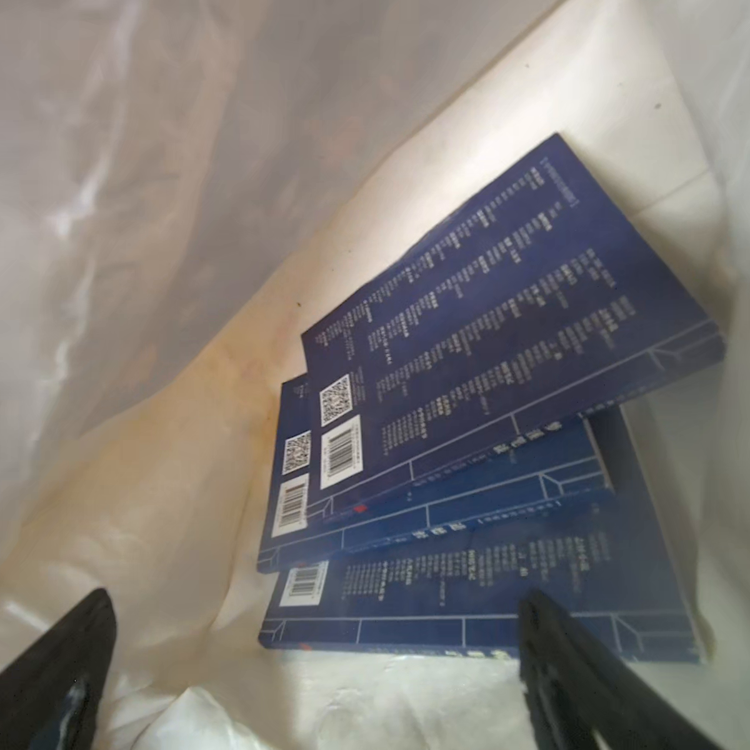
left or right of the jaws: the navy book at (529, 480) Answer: Right
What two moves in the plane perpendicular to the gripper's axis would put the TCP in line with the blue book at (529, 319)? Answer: Right 9.1 centimetres / up 2.5 centimetres
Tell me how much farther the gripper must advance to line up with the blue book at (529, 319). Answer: 11.1 centimetres
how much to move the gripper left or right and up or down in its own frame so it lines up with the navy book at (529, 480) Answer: Right 8.2 centimetres / down 2.1 centimetres
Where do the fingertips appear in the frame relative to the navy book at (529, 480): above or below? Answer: Below
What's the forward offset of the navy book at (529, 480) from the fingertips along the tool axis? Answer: 6.6 centimetres
